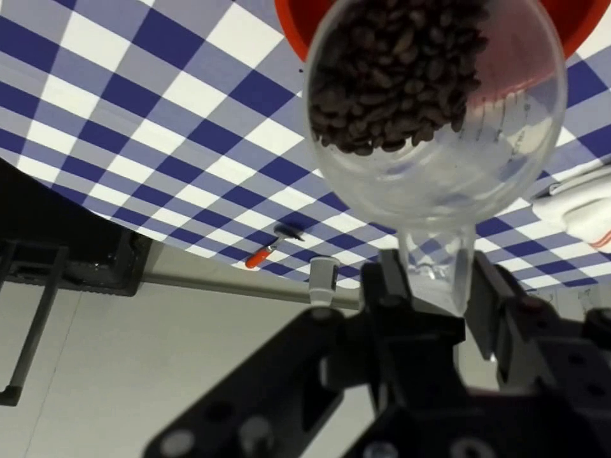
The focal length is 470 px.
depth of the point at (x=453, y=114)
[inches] 6.6 inches
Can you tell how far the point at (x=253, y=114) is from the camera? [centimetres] 40.7 centimetres
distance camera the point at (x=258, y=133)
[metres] 0.433 metres
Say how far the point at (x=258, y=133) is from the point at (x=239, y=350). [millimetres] 1038 millimetres
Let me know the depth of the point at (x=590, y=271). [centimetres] 61.0 centimetres
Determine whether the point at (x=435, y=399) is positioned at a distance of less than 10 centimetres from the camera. Yes
